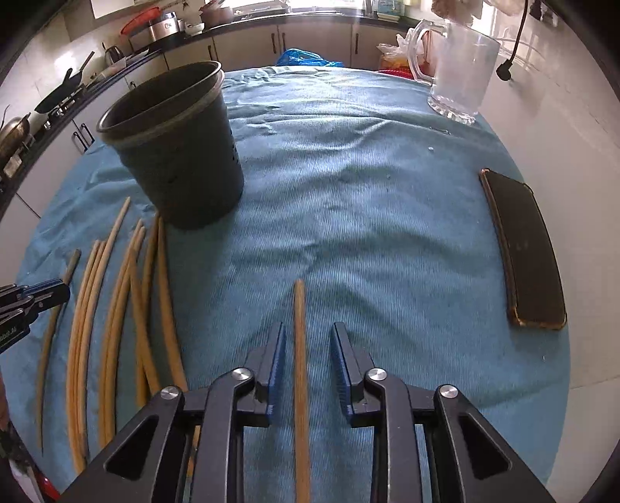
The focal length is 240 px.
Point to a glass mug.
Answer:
(461, 66)

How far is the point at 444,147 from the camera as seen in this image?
202 millimetres

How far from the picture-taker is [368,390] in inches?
3.03

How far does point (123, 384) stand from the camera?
0.11 m

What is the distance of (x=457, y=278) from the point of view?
14.0 cm

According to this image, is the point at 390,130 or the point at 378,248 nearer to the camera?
the point at 378,248

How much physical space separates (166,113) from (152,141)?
17 millimetres

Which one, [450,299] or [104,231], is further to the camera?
[104,231]

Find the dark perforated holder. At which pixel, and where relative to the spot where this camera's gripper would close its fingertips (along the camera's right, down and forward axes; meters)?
(174,155), offset (-0.072, -0.098, -0.024)

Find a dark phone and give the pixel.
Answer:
(523, 252)

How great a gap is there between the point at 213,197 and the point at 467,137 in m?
0.30

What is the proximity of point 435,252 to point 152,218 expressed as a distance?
0.23m

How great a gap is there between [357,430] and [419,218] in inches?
5.86

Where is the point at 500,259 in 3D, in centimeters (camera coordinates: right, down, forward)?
(15.7, -0.7, 14.4)

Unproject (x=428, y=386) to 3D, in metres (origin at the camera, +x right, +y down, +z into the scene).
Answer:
(0.071, 0.068, 0.112)

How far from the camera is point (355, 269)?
0.478 ft

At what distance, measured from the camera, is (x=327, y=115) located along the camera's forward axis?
0.738 feet

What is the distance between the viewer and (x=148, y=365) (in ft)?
0.37

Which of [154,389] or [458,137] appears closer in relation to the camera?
[154,389]

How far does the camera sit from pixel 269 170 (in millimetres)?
188
